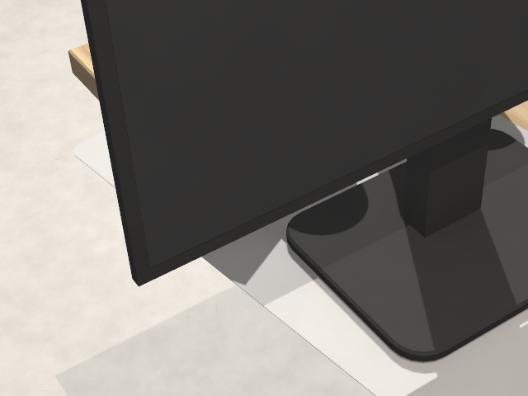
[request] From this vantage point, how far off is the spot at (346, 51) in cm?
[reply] 59.7
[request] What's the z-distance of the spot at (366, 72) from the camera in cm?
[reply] 61.7
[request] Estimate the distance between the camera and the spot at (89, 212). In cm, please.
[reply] 221.3
